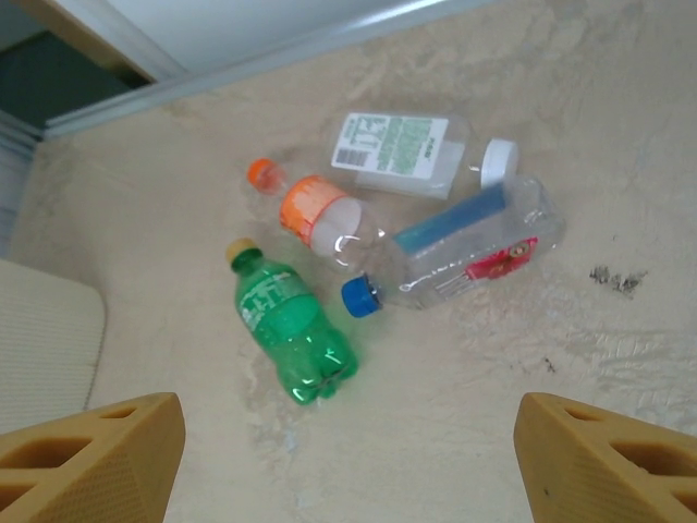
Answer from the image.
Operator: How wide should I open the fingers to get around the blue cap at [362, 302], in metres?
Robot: 0.024 metres
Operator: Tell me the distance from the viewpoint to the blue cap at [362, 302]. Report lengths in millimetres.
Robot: 328 millimetres
